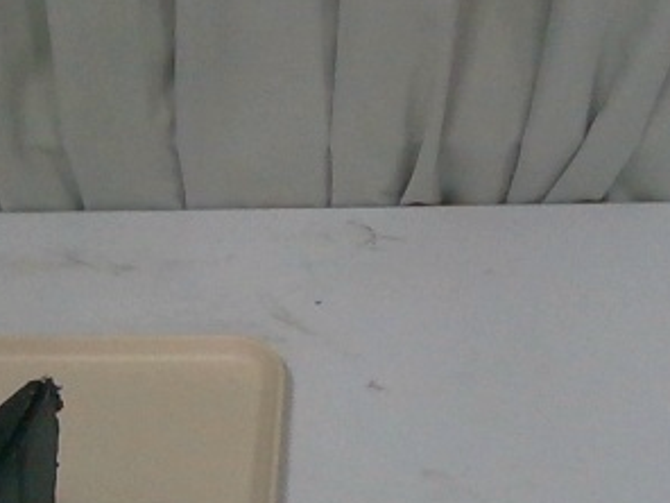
<question>What is the depth value of the surface at 84,73? In millimetres, please. No need to be exact.</question>
<answer>~538 mm</answer>
<question>Which has the larger depth value, the surface at 21,354 or the surface at 388,227?</question>
<answer>the surface at 388,227</answer>
<question>Out of the surface at 121,488 and the surface at 225,347, which one is the farther away?</question>
<answer>the surface at 225,347</answer>
